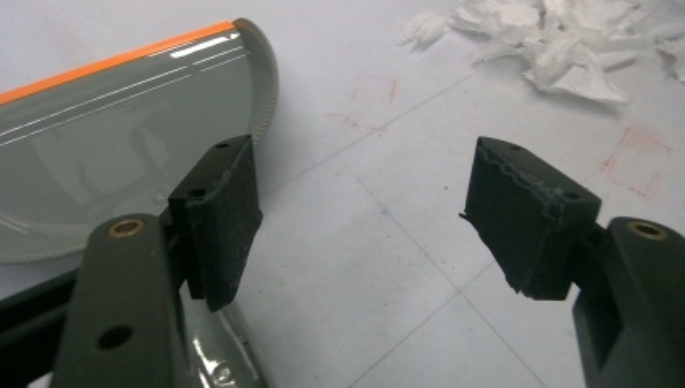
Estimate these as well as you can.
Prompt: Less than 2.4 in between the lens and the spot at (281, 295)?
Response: no

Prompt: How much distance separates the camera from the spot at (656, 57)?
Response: I'd estimate 9.3 in.

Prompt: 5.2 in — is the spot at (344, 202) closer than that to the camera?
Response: no

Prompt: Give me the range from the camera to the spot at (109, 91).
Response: About 8.2 in from the camera.

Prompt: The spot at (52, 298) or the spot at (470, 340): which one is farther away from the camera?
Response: The spot at (470, 340), it's more distant.

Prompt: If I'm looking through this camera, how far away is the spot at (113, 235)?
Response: 2.9 in or so.

